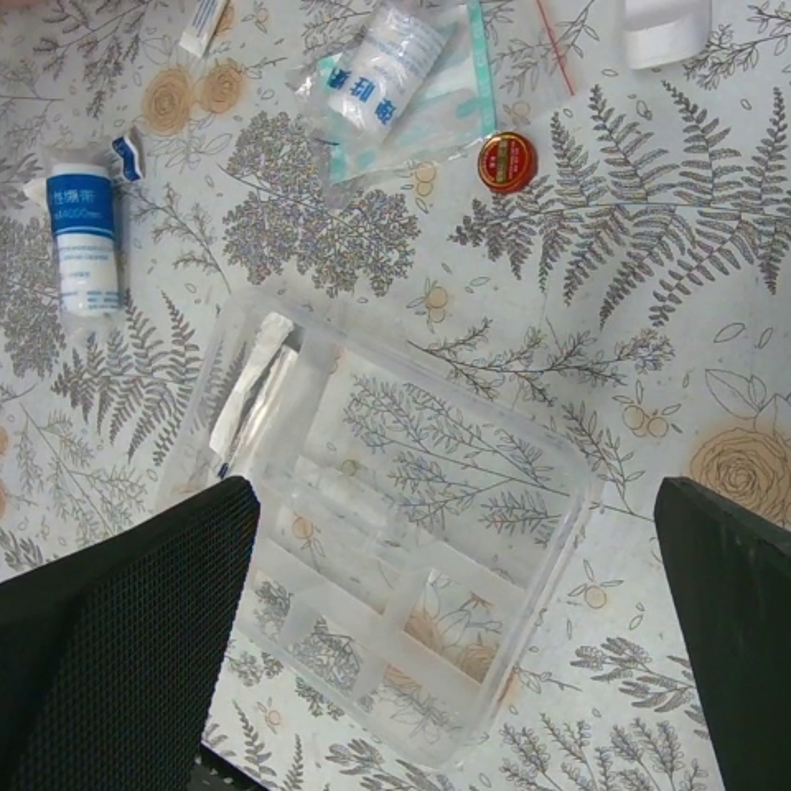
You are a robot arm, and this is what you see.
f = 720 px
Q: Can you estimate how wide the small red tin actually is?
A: Probably around 2.7 centimetres.
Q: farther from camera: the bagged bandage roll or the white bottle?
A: The white bottle is further.
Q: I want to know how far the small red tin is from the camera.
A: 31.2 centimetres, roughly.
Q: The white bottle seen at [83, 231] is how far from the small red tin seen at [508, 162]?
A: ~24.6 centimetres
